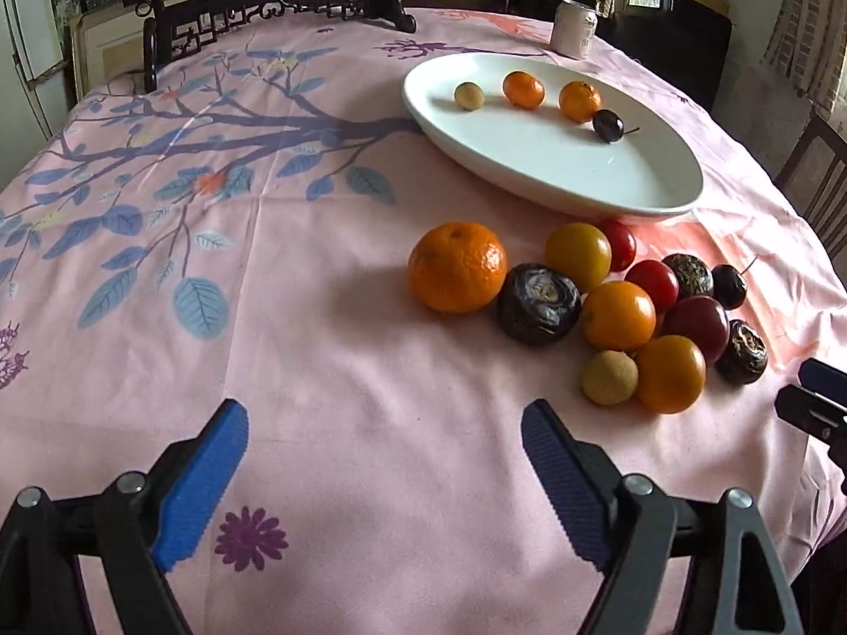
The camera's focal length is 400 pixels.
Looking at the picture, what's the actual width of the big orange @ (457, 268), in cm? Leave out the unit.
4.4
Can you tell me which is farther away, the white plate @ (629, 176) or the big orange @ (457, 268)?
white plate
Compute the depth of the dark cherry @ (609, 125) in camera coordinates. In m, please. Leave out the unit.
0.277
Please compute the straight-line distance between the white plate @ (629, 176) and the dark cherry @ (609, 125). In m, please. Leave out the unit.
0.054
